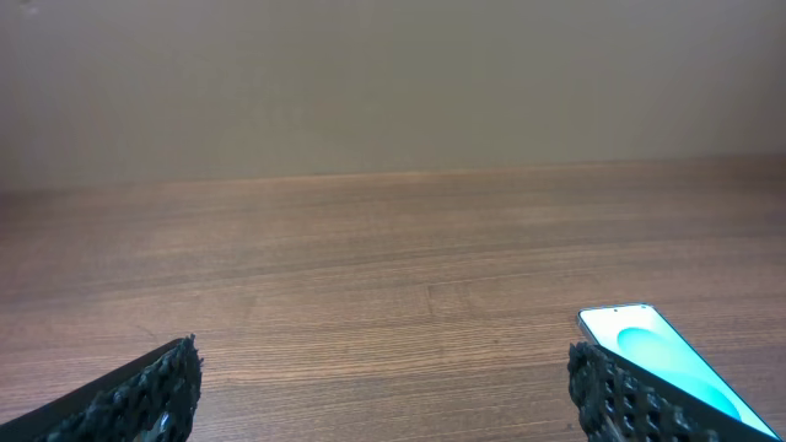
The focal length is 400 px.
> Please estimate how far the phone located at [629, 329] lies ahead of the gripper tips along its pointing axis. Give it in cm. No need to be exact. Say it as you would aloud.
eighteen centimetres
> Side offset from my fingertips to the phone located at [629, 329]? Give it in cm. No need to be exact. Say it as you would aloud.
nineteen centimetres to the right
